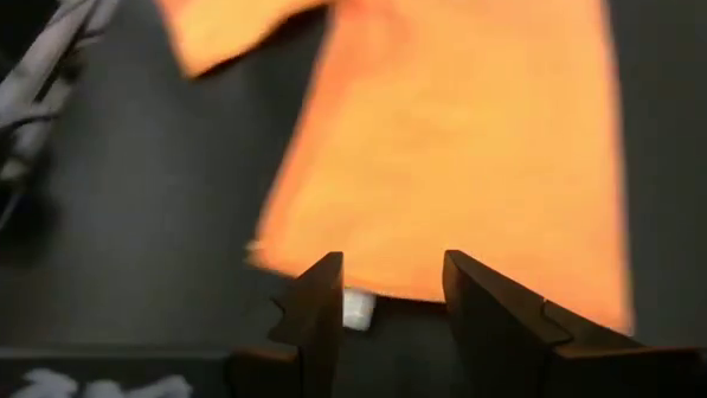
1. What depth would a depth sensor at the camera report for the white tag at (357, 308)?
1. 90 millimetres 2. 344 millimetres 3. 176 millimetres 4. 670 millimetres
3
2. From this vantage point, how far off is the spot at (293, 276)?
1. 130 millimetres 2. 197 millimetres 3. 298 millimetres 4. 451 millimetres
2
3. If I'm looking through this camera, how far away is the spot at (205, 94)?
1. 283 millimetres 2. 142 millimetres 3. 1124 millimetres 4. 564 millimetres
1
4. More than 300 millimetres between the camera and the spot at (650, 121)?
1. No 2. Yes
1
5. Could you estimate how far the spot at (133, 190) is from the camera?
1. 2207 millimetres 2. 524 millimetres 3. 256 millimetres 4. 1076 millimetres
3
6. In this photo, does the spot at (463, 38) lie less than 400 millimetres from the point the shot was taken from?
1. No 2. Yes
2
7. between the spot at (688, 120) and the spot at (667, 282) which is further from camera
1. the spot at (688, 120) 2. the spot at (667, 282)
1
8. Based on this photo, what's the distance between the spot at (463, 38) and the spot at (133, 190)?
1. 62 millimetres 2. 121 millimetres 3. 239 millimetres 4. 31 millimetres
3
